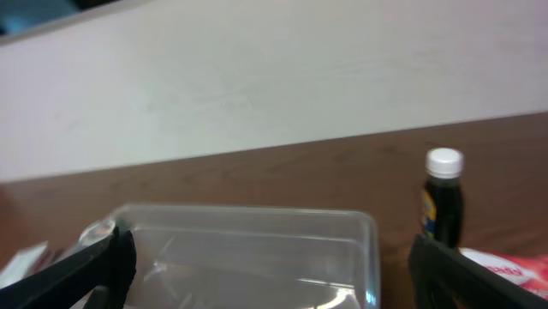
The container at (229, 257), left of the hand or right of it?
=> left
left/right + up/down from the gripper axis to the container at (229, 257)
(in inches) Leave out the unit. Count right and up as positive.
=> (-2.1, -7.1)
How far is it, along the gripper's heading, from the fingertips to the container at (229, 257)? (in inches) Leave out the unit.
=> 7.0
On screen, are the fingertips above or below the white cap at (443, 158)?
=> Below.
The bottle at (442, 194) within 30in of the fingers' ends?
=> Yep.
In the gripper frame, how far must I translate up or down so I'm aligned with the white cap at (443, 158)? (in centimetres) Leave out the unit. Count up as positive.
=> -4.9
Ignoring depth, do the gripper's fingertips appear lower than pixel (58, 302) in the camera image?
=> Nope.
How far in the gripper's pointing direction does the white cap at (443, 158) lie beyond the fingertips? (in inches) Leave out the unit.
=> 7.1
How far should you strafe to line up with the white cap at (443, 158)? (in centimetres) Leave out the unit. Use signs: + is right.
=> 17.3
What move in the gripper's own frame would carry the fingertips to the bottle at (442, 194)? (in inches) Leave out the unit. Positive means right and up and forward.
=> (7.0, -3.4, 6.8)
